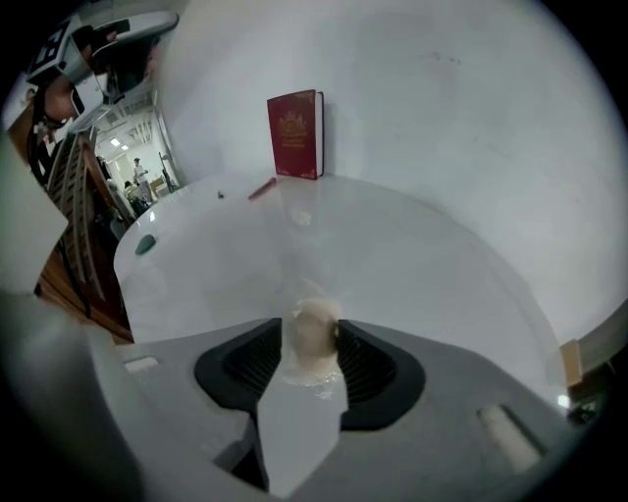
Which is nearer to the camera, would you say: the spot at pixel (337,211) or the slim red stick at pixel (260,189)?
spot at pixel (337,211)
How far into the scene is the spot at pixel (307,138), counting from the camera, in inches? Just the number.
12.4
How far away from the viewer does the spot at pixel (392,131) sit, in inches? Just the number.
9.7
Is the spot at pixel (230,227) in excess of 20 inches from the lens? (yes/no)
No.
